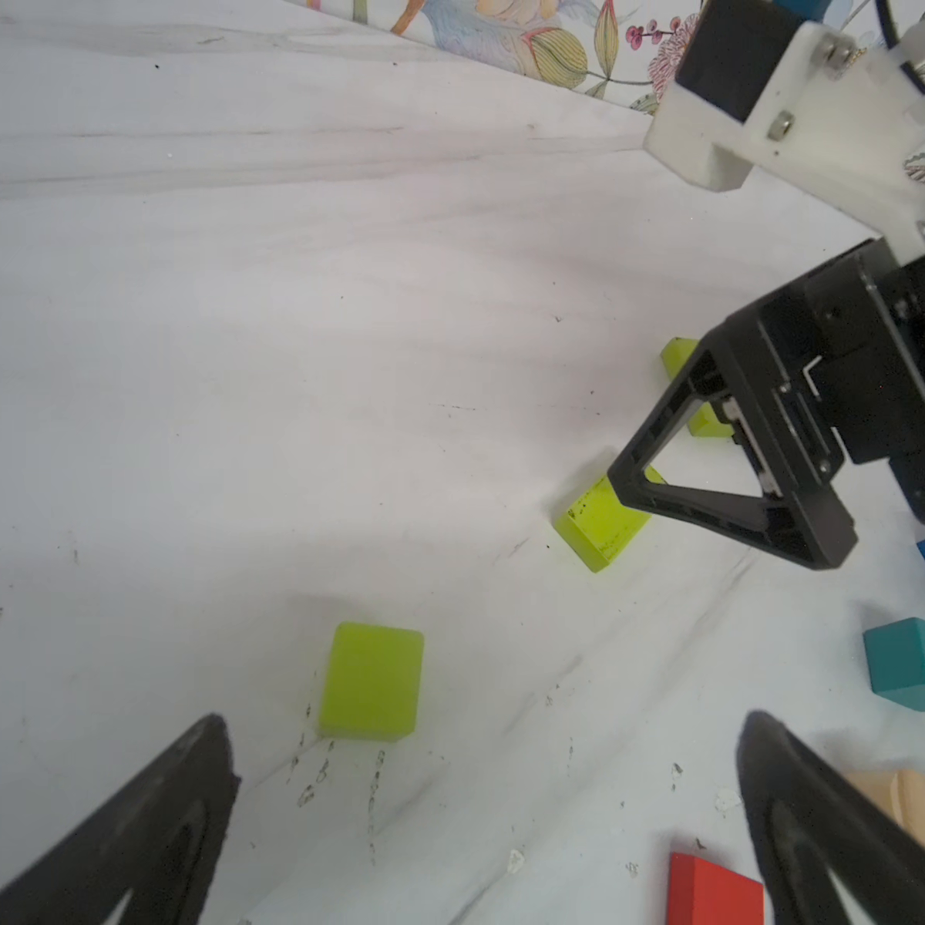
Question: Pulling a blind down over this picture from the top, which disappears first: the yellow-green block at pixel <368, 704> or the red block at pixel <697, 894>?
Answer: the yellow-green block

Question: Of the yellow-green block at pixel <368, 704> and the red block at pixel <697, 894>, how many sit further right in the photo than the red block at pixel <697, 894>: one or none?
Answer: none

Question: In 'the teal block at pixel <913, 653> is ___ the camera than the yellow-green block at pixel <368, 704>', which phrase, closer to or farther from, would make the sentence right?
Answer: farther from

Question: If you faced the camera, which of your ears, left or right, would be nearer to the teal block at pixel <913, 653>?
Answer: left

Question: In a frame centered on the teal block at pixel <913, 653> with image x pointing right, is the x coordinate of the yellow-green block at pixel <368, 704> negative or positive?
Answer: negative

